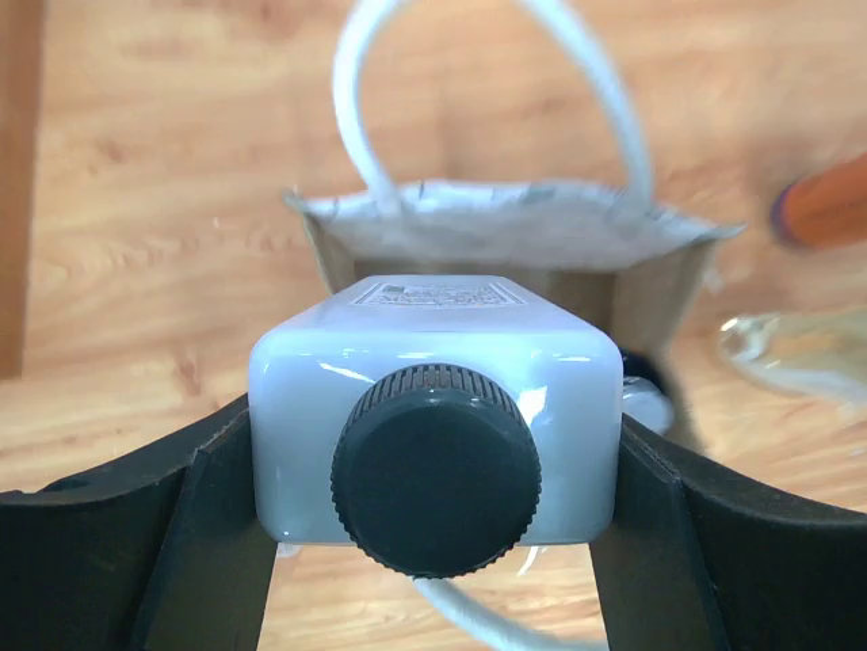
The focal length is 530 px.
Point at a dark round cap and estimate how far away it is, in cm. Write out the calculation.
Location: (438, 475)
Edges: (435, 365), (435, 577)
Size in pixels = 577 − 365 = 212 px
Actual size ≈ 3.5 cm
Distance = focal length × actual size ÷ size in pixels = 530 × 3.5 ÷ 212 = 8.8 cm
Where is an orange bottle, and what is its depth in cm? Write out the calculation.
Location: (820, 213)
Edges: (818, 174), (818, 248)
Size in pixels = 248 − 174 = 74 px
Actual size ≈ 5.2 cm
Distance = focal length × actual size ÷ size in pixels = 530 × 5.2 ÷ 74 = 37.2 cm
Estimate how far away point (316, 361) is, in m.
0.098
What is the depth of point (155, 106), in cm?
40.0
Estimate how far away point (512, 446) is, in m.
0.084
